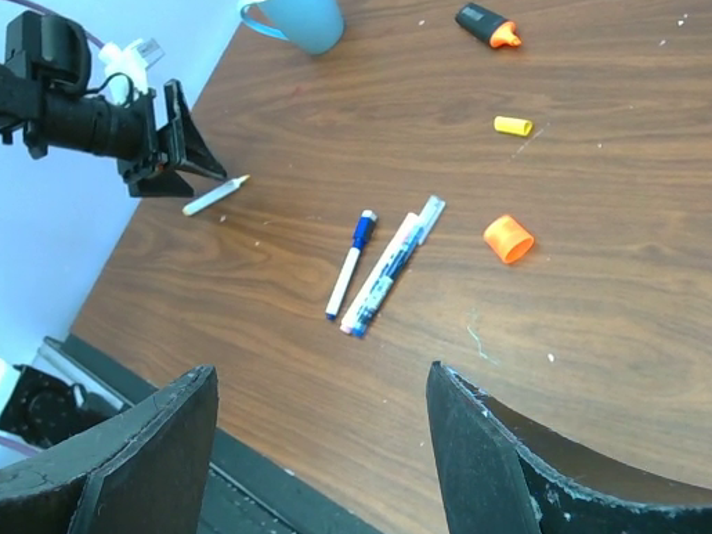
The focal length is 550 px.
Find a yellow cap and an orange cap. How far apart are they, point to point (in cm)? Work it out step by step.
Yellow cap: at (512, 126), depth ≈ 46.4 cm
Orange cap: at (508, 237), depth ≈ 41.5 cm
Gap across the image ≈ 10.4 cm
Depth gap = 46.4 - 41.5 = 4.9 cm
Straight-line distance = sqrt(gap across the image^2 + depth gap^2) = sqrt(10.4^2 + 4.9^2) = 11.5 cm
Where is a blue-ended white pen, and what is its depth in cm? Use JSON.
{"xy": [350, 264], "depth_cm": 50.8}
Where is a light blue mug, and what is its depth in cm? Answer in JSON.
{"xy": [293, 6], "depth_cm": 63.2}
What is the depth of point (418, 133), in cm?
53.7
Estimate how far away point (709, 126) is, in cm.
37.4
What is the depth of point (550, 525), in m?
0.07
